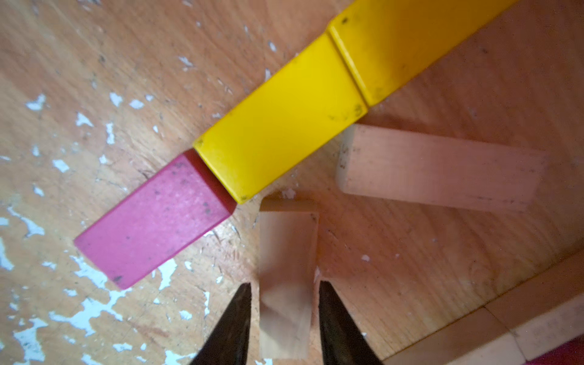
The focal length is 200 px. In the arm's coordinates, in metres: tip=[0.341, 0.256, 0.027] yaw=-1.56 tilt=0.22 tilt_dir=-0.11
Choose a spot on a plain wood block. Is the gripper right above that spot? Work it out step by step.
Plain wood block: at (287, 268)
Spot straight below the gripper: (287, 295)
Offset right in the picture ~ 0.000 m
Offset up in the picture ~ 0.018 m
Picture right, in the arm's axes = (cos(yaw), sin(yaw)) = (cos(-1.56), sin(-1.56)) = (0.011, -1.000)
Picture up, in the arm's axes = (-sin(yaw), cos(yaw)) = (1.000, 0.011)
Move = offset right * picture right + offset up * picture up = 0.000 * (0.011, -1.000) + 0.018 * (1.000, 0.011) = (0.018, 0.000) m
New position = tip + move = (0.341, 0.256) + (0.018, 0.000) = (0.359, 0.256) m
Length of the move = sqrt(0.018**2 + 0.000**2) = 0.018 m
Lined up (within 0.02 m)? 0.018 < 0.02, so yes
